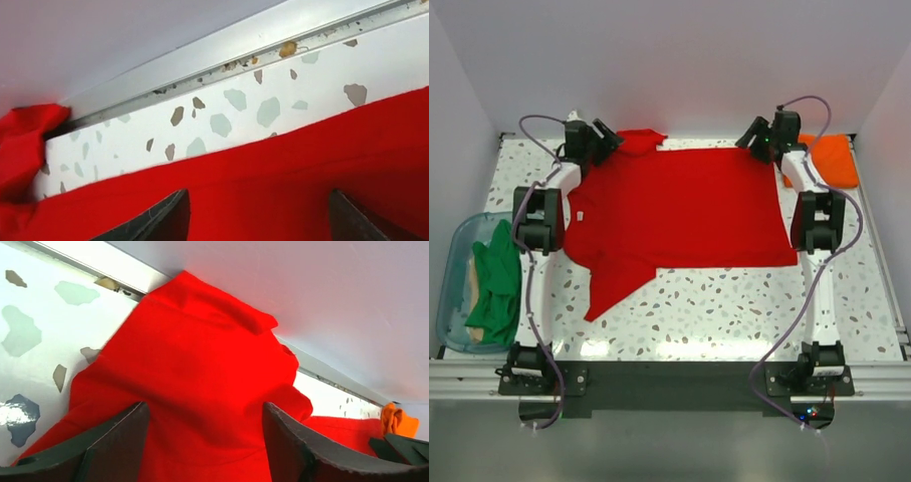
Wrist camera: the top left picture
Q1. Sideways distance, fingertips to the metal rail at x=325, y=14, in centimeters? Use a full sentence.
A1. The left/right displacement of the metal rail at x=325, y=14 relative to the tool tip is 3 centimeters to the right.

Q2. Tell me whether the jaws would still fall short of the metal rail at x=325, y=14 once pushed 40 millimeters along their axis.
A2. yes

